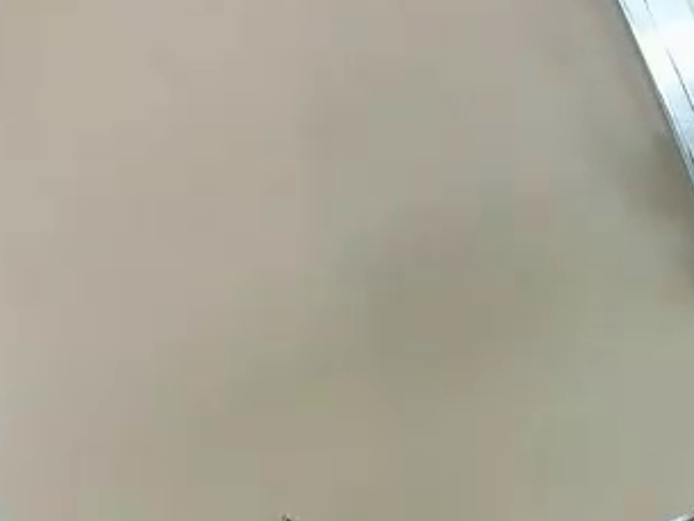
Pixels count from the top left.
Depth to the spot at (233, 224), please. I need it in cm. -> 47.7
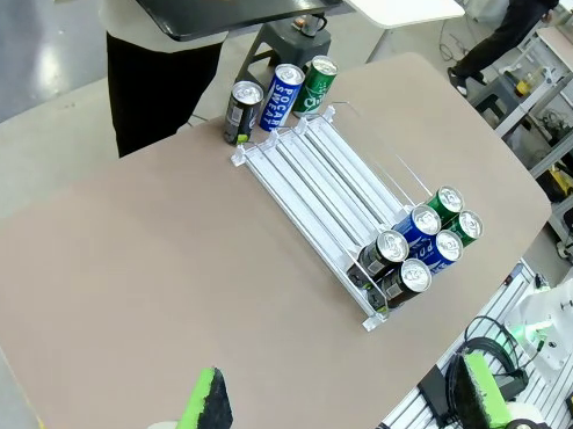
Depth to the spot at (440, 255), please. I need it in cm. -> 59.4
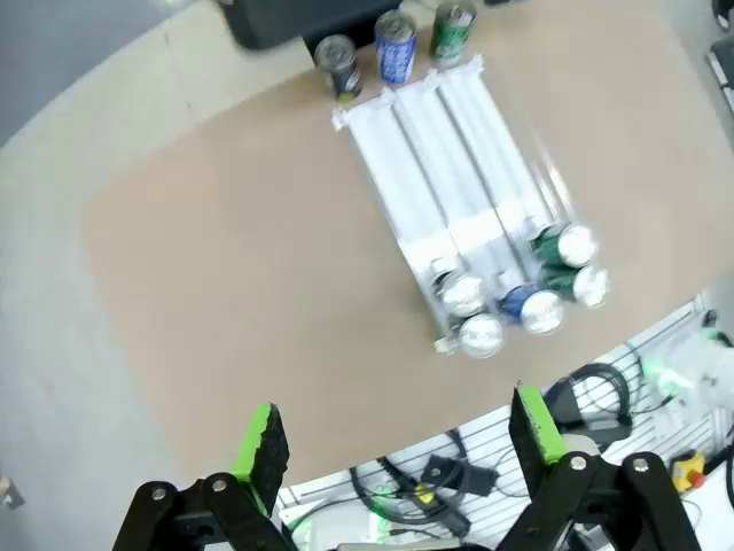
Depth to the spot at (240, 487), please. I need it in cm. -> 9.5
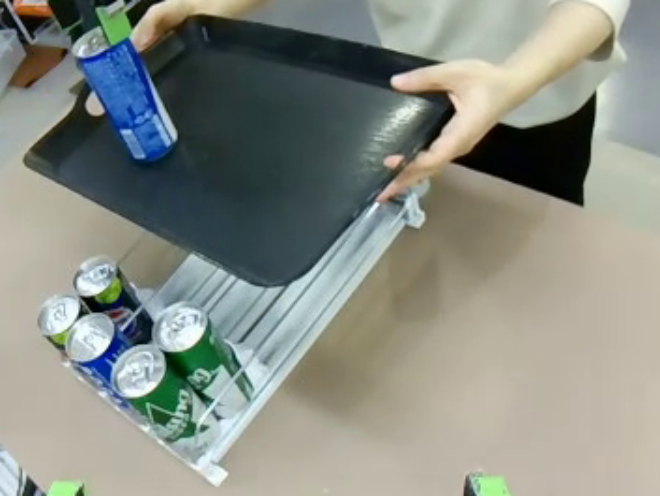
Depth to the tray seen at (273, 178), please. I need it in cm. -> 57.8
